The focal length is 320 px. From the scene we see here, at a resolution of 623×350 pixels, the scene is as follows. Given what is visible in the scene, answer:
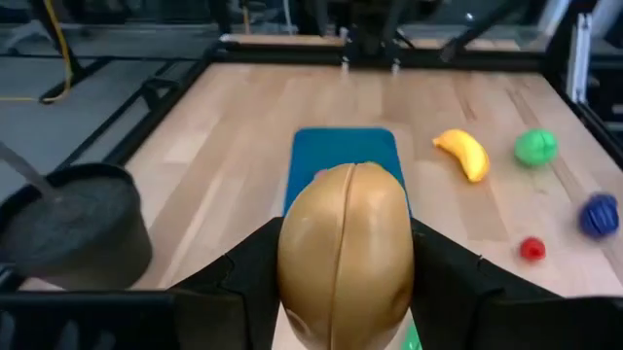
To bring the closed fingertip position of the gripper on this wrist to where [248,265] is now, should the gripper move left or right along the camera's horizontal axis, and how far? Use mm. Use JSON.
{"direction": "left", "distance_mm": 24}

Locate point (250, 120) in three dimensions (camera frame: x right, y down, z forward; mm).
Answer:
(-112, -103, 551)

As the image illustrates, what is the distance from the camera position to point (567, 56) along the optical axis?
611 mm

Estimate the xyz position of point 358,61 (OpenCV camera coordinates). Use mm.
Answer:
(96, -253, 680)

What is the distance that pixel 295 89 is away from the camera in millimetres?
626

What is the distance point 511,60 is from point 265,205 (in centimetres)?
61.7

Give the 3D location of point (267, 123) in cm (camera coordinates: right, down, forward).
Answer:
(-8.1, -9.4, 54.2)

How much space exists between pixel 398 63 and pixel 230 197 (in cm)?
46.9

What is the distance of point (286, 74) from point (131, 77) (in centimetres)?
255.7

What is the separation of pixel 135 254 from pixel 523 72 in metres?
0.771

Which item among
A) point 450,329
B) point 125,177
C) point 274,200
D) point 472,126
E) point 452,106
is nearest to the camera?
point 450,329

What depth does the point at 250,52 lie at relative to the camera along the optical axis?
730 mm

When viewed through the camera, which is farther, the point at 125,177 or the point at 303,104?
the point at 303,104

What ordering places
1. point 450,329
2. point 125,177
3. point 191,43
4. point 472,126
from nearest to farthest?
point 450,329 < point 125,177 < point 472,126 < point 191,43

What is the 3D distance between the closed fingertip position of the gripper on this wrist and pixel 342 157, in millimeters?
323

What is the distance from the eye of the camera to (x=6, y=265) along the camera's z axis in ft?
0.791

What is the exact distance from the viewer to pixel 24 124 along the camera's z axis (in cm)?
216.1

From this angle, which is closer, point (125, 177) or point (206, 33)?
point (125, 177)

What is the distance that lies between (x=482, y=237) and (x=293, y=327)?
0.340 meters

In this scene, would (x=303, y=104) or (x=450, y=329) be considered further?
(x=303, y=104)

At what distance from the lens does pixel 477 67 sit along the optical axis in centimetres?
66.3

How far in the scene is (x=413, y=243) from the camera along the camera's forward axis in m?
0.087

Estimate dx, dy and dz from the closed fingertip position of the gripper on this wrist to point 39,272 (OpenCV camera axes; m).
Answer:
(-0.229, 0.056, 0.139)

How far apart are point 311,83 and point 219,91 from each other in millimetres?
187

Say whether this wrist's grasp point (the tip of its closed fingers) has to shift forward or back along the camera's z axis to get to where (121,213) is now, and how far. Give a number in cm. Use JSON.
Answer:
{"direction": "forward", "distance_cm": 16.6}

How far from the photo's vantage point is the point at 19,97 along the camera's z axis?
243.9 cm

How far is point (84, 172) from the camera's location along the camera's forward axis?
0.326m
